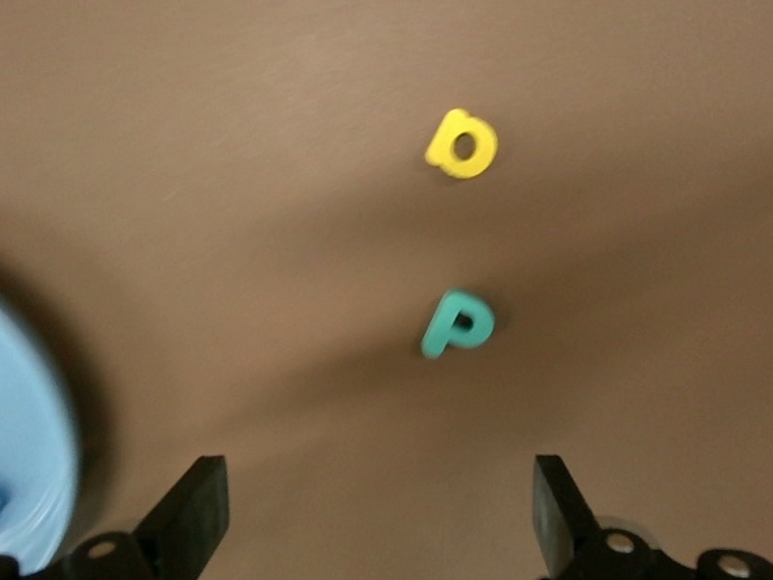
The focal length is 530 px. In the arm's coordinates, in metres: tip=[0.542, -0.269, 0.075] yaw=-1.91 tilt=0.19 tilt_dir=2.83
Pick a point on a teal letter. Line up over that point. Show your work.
Teal letter: pixel (462, 322)
Going straight down, the gripper lands at: (390, 354)
Gap right in the picture ≈ 0.033 m
Gap up in the picture ≈ 0.015 m
Picture right, in the arm's axes = (cos(yaw), sin(yaw)) = (cos(-1.91), sin(-1.91)) = (-0.333, -0.943)
Picture up, in the arm's axes = (-sin(yaw), cos(yaw)) = (0.943, -0.333)
Move = gap right × picture right + gap up × picture up = 0.033 × (-0.333, -0.943) + 0.015 × (0.943, -0.333) = (0.003, -0.036) m
Target = tip + move = (0.542, -0.269) + (0.003, -0.036) = (0.545, -0.305) m
Distance to move = √(0.003² + (-0.036)²) = 0.036 m
Lined up before moving (within 0.02 m)? 0.036 ≥ 0.02, so no
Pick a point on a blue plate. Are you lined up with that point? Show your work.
Blue plate: pixel (26, 446)
Going straight down, the gripper lands at: (390, 354)
Gap right in the picture ≈ -0.169 m
Gap up in the picture ≈ -0.036 m
Picture right, in the arm's axes = (cos(yaw), sin(yaw)) = (cos(-1.91), sin(-1.91)) = (-0.333, -0.943)
Picture up, in the arm's axes = (-sin(yaw), cos(yaw)) = (0.943, -0.333)
Move = gap right × picture right + gap up × picture up = -0.169 × (-0.333, -0.943) + (-0.036) × (0.943, -0.333) = (0.022, 0.171) m
Target = tip + move = (0.542, -0.269) + (0.022, 0.171) = (0.564, -0.098) m
Distance to move = √(0.022² + 0.171²) = 0.172 m
Lined up (within 0.02 m)? 0.172 ≥ 0.02, so no
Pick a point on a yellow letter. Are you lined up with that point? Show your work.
Yellow letter: pixel (457, 124)
Going straight down, the gripper lands at: (390, 354)
Gap right in the picture ≈ 0.030 m
Gap up in the picture ≈ 0.101 m
Picture right, in the arm's axes = (cos(yaw), sin(yaw)) = (cos(-1.91), sin(-1.91)) = (-0.333, -0.943)
Picture up, in the arm's axes = (-sin(yaw), cos(yaw)) = (0.943, -0.333)
Move = gap right × picture right + gap up × picture up = 0.030 × (-0.333, -0.943) + 0.101 × (0.943, -0.333) = (0.085, -0.062) m
Target = tip + move = (0.542, -0.269) + (0.085, -0.062) = (0.627, -0.331) m
Distance to move = √(0.085² + (-0.062)²) = 0.105 m
Lined up (within 0.02 m)? 0.105 ≥ 0.02, so no
